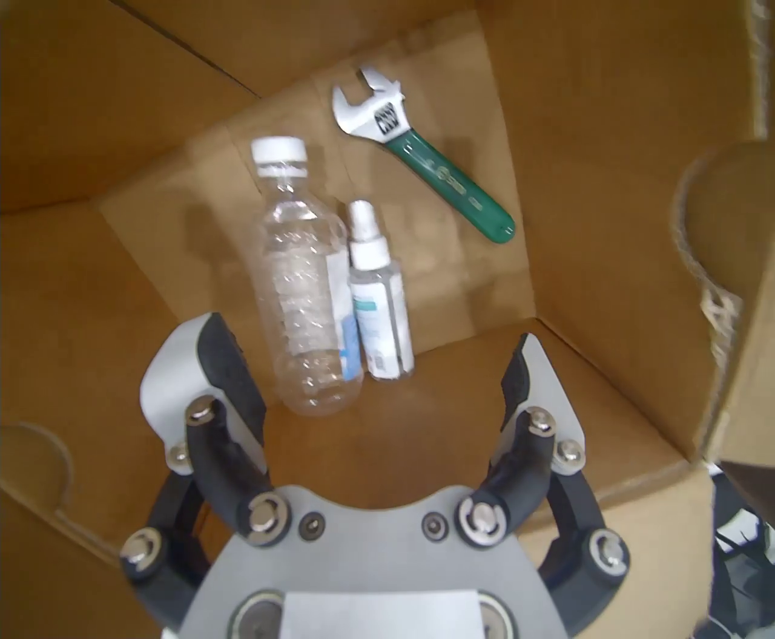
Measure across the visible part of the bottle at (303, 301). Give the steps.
True span ~ 19.3 cm
Edges: (285, 137), (317, 415)
Span in pixels = sqrt((317 - 285)**2 + (415 - 137)**2) = 280 px
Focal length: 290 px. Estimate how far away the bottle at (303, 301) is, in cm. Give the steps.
Depth = focal length * true span / span in pixels = 290 * 19.3 / 280 = 20.0 cm
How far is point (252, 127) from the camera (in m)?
0.184
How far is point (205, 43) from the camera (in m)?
0.105
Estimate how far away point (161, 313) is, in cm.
23.7
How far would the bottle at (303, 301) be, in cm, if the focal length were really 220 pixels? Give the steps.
Depth = focal length * true span / span in pixels = 220 * 19.3 / 280 = 15.2 cm
